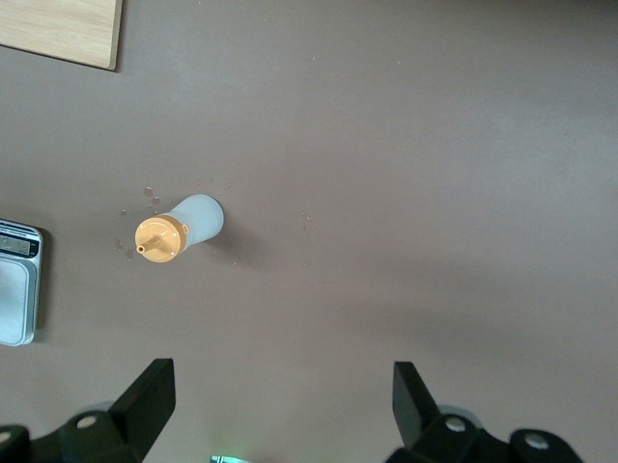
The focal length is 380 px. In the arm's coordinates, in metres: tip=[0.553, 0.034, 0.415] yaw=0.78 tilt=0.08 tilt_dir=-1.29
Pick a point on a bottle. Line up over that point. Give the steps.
Bottle: at (183, 230)
Spot straight below the gripper: (312, 220)
Gap right in the picture ≈ -0.146 m
Gap up in the picture ≈ 0.013 m, after correcting for the viewing angle (in raw pixels, the point is below the landing spot)
Picture right, in the arm's axes = (cos(yaw), sin(yaw)) = (cos(0.78), sin(0.78)) = (0.711, 0.703)
Picture up, in the arm's axes = (-sin(yaw), cos(yaw)) = (-0.703, 0.711)
Move = gap right · picture right + gap up · picture up = -0.146 · (0.711, 0.703) + 0.013 · (-0.703, 0.711) = (-0.113, -0.093) m
Target = tip + move = (0.553, 0.034) + (-0.113, -0.093) = (0.440, -0.059) m
Length of the move = √((-0.113)² + (-0.093)²) = 0.146 m
Lined up already (within 0.02 m)? 0.146 ≥ 0.02, so no
